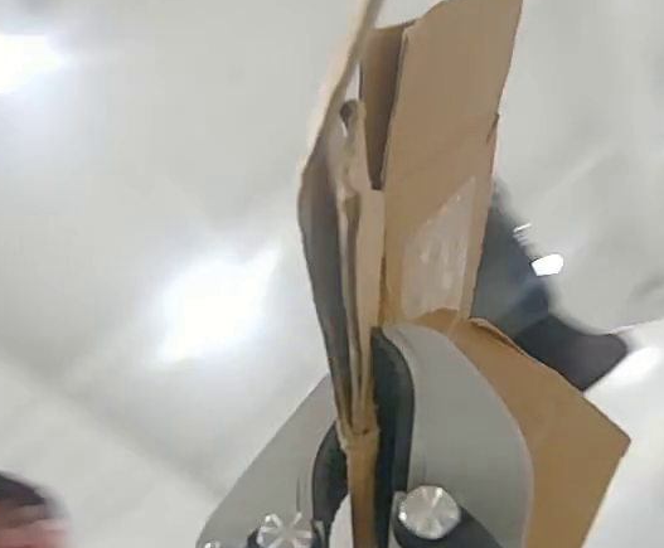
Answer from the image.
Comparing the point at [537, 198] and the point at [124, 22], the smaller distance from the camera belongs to the point at [124, 22].
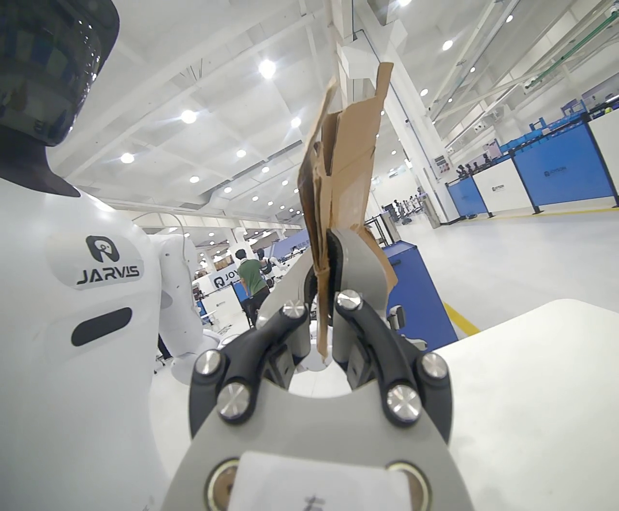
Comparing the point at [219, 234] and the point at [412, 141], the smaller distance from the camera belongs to the point at [412, 141].
